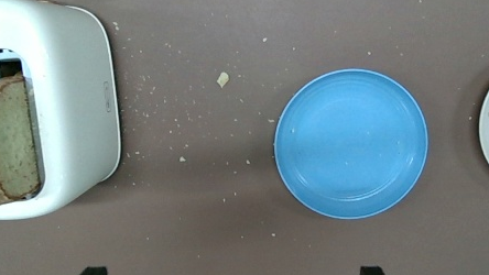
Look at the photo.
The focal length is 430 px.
[INFO] the blue plate width estimate: 8 in.
[INFO] camera depth of the blue plate: 23 in.
